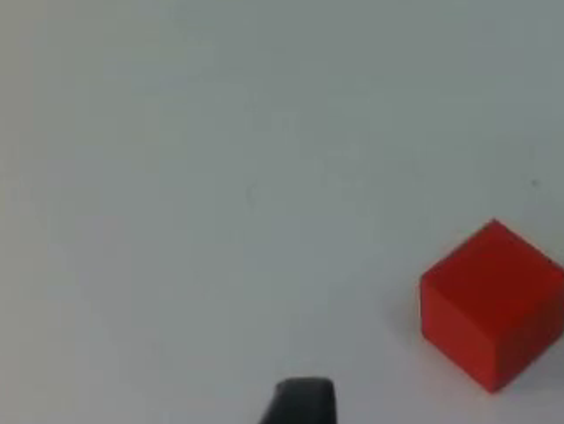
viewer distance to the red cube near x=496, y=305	18.1 inches
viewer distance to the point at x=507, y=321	17.9 inches
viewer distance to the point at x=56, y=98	25.7 inches
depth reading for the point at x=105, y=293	21.7 inches
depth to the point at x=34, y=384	20.5 inches
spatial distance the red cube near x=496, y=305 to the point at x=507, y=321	0.4 inches
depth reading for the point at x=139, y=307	21.4 inches
